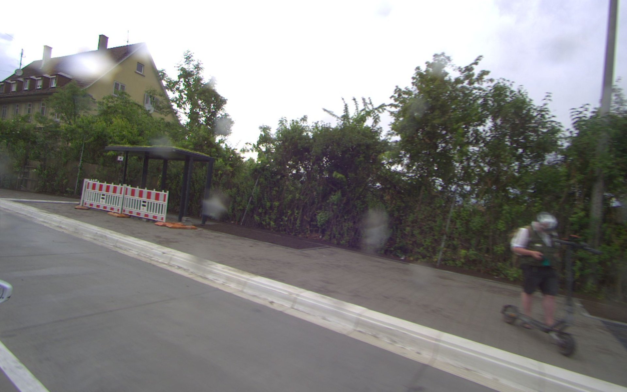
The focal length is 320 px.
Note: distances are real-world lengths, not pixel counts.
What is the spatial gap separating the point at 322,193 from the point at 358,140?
242 cm

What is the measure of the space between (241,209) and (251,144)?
3.62m

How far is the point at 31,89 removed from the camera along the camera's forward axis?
30785 millimetres

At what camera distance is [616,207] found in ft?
27.6

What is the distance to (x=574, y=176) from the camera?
24.5 ft

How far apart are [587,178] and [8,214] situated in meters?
16.1

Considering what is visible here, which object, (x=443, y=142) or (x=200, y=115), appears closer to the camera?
(x=443, y=142)

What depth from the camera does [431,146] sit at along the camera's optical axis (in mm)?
9894

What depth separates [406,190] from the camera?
11.1 metres

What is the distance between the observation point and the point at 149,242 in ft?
24.1

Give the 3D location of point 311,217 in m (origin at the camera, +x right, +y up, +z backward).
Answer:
(-0.12, -0.45, -11.66)

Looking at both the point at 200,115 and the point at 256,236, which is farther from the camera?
the point at 200,115

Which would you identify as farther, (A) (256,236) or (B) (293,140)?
(B) (293,140)

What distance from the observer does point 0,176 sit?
1766 cm

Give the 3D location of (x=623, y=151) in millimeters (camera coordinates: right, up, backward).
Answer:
(7270, 1220, -7596)

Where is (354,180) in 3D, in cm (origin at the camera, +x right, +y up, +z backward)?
(148, 87, -1221)

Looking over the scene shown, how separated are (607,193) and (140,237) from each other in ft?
35.5

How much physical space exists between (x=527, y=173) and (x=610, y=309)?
424cm

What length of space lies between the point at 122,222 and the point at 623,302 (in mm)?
13127

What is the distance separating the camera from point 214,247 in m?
7.87

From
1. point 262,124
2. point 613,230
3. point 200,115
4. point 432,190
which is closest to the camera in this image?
point 613,230

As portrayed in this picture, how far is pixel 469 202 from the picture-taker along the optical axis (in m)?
9.37

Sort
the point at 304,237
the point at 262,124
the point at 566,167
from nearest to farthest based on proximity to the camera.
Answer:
the point at 566,167 → the point at 304,237 → the point at 262,124
